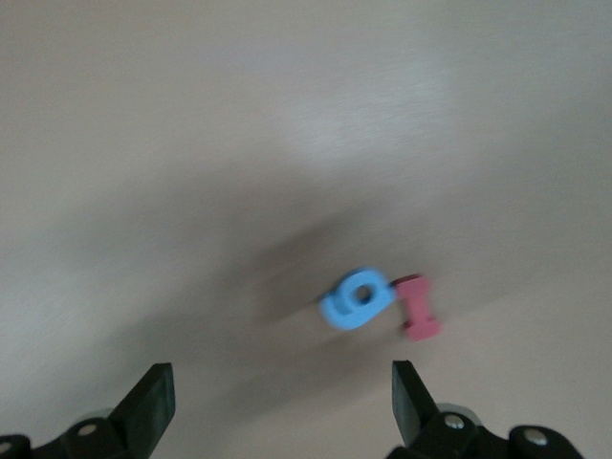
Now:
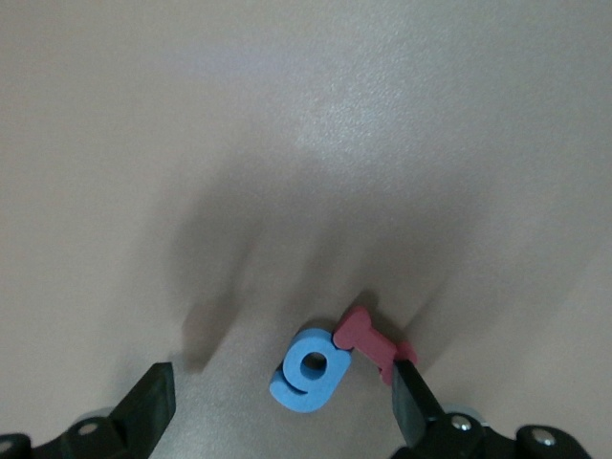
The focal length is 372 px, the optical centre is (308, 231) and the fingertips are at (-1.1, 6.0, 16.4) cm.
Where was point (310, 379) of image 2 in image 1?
[356, 304]
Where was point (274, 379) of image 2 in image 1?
[325, 297]
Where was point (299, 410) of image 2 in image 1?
[339, 327]
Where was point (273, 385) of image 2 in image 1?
[322, 302]
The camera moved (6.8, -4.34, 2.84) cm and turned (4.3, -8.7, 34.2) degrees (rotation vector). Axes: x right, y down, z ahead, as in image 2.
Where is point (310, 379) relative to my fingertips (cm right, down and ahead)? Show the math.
In image 1: (356, 304)
Lens distortion: small
Without the rotation = (356, 304) rotated by (-4.3, 8.7, -34.2) degrees = (456, 276)
Parallax in x = 456 - 310 = 146 px
Pixels from centre = 456 - 308 = 148 px
Depth = (focal length * move right - pixels from centre * move ahead) / parallax = (372 * 6.8 - 148 * 2.84) / 146 = (2529.6 - 420.32) / 146 = 2109.28 / 146 = 14.4 cm
Right of the camera = (x - centre x) * depth / focal length = (310 - 308) * 14.4 / 372 = 0.1 cm
Down from the camera = (y - centre y) * depth / focal length = (379 - 231) * 14.4 / 372 = 5.7 cm
Offset = (right, down, depth) - fingertips = (0.1, 5.7, 14.4) - (-1.1, 6.0, 16.4) = (1.2, -0.3, -2.0) cm
If I closed now, would that point be between the fingertips? yes
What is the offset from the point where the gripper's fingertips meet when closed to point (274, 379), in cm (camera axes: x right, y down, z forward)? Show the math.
In image 1: (325, 297)
Lens distortion: small
Without the rotation = (325, 297) rotated by (-4.3, 8.7, -34.2) degrees = (424, 288)
Parallax in x = 424 - 274 = 150 px
Pixels from centre = 424 - 308 = 116 px
Depth = (focal length * move right - pixels from centre * move ahead) / parallax = (372 * 6.8 - 116 * 2.84) / 150 = (2529.6 - 329.44) / 150 = 2200.16 / 150 = 14.7 cm
Right of the camera = (x - centre x) * depth / focal length = (274 - 308) * 14.7 / 372 = -1.3 cm
Down from the camera = (y - centre y) * depth / focal length = (379 - 231) * 14.7 / 372 = 5.8 cm
Offset = (right, down, depth) - fingertips = (-1.3, 5.8, 14.7) - (-1.1, 6.0, 16.4) = (-0.2, -0.2, -1.7) cm
If I closed now, would that point be between the fingertips? yes
